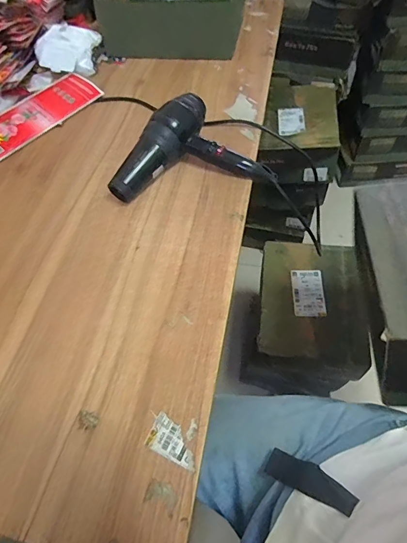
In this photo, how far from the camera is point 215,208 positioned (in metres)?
0.650

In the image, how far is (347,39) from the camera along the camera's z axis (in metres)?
1.158

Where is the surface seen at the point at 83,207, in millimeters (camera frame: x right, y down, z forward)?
(-215, -114, 667)

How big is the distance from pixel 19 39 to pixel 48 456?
0.919 m

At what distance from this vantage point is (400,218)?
523 mm

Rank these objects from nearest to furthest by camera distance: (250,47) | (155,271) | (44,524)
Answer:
(44,524) < (155,271) < (250,47)

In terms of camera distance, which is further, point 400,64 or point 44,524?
point 400,64

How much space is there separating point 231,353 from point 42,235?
784mm

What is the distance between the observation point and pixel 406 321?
1.288 feet

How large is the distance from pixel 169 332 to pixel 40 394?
0.606ft

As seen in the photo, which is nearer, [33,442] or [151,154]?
[33,442]

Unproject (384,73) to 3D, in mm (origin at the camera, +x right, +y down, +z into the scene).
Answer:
(602, -657, 1242)

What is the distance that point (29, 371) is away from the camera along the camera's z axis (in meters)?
0.508

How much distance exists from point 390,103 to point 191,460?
54.74 inches

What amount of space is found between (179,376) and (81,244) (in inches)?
11.05

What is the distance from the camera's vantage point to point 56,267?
1.959 ft

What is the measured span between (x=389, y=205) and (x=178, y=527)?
1.632ft

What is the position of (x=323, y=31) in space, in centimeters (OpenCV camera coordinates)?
(36.8, -73.5, 114.5)

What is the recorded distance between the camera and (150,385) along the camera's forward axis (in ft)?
1.599

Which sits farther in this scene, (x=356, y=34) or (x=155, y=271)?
(x=356, y=34)

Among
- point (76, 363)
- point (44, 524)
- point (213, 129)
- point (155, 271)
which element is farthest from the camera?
point (213, 129)

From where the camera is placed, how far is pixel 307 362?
86.2 cm

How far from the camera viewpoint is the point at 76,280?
22.85 inches
